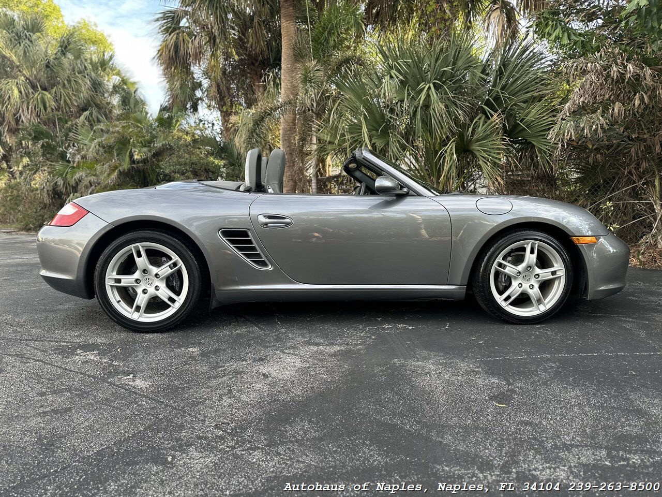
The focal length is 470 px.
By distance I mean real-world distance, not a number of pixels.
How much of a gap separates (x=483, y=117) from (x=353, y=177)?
10.7ft

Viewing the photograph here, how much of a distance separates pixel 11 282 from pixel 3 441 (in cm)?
386

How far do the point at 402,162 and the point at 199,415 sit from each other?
526 cm

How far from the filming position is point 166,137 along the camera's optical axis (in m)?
11.4

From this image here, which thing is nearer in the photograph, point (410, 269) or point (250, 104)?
point (410, 269)

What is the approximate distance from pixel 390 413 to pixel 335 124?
5.67 metres

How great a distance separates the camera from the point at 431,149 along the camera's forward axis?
21.3 feet

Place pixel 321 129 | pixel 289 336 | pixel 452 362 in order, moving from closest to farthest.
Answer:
pixel 452 362 < pixel 289 336 < pixel 321 129

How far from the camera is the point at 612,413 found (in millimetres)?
1942

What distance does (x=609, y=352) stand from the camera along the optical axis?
8.75 ft

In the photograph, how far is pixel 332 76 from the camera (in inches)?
329

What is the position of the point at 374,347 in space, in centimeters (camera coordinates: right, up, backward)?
(26, -58, -279)

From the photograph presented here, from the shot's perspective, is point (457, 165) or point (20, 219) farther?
point (20, 219)

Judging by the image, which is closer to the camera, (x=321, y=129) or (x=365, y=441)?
(x=365, y=441)

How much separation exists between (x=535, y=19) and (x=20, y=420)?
6853 mm

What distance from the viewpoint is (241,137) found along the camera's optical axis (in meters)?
9.53

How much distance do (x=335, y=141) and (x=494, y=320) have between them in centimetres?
425

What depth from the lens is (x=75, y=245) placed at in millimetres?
3020

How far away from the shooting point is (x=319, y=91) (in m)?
8.52

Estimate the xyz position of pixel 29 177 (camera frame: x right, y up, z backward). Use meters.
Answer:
(-8.74, 2.05, -13.66)

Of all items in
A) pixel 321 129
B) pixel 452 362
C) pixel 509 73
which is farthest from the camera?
pixel 321 129

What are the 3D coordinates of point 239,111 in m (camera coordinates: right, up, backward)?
(-2.73, 4.08, -13.98)

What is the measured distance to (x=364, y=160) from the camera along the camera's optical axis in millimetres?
3430
